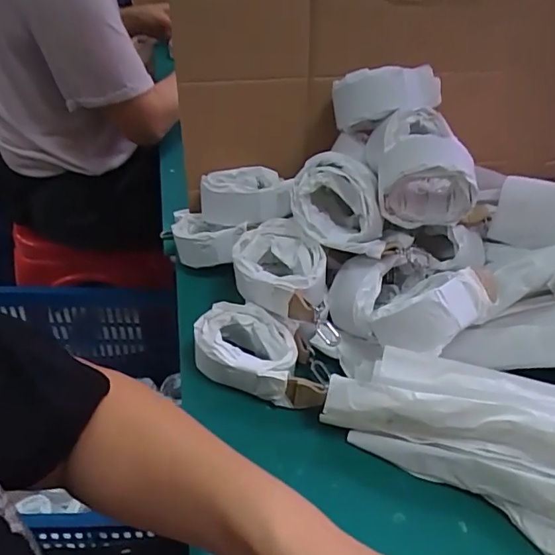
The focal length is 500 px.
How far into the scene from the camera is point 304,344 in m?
0.511

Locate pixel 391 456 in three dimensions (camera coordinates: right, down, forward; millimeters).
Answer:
(103, 162, 448)

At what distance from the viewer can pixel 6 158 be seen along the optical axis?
36.81 inches

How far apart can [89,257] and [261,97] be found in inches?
24.55

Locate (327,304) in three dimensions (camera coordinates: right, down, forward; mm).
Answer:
(54, 30, 539)

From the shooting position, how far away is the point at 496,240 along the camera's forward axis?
0.557m

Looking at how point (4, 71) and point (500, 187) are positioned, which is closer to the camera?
point (500, 187)

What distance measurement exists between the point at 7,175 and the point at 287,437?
0.954 m

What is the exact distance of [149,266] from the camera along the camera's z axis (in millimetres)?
1085

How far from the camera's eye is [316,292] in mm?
505

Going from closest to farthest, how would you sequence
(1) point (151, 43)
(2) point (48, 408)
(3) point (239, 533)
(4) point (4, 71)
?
1. (3) point (239, 533)
2. (2) point (48, 408)
3. (4) point (4, 71)
4. (1) point (151, 43)

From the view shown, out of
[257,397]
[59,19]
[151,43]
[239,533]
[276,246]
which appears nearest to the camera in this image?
[239,533]

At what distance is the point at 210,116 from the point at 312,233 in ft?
1.002

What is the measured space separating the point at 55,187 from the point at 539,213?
95.1cm

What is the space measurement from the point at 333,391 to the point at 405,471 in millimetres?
100

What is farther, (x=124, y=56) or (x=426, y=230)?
(x=124, y=56)

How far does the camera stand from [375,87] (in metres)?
0.536

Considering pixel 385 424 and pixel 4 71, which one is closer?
pixel 385 424

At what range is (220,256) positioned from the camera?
1.966 feet

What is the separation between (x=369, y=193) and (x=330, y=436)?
9.49 inches

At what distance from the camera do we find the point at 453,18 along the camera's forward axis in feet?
2.353

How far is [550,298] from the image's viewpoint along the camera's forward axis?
0.479 m

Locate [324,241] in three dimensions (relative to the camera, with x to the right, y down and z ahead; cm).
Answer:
(5.0, -3.8, 51.9)
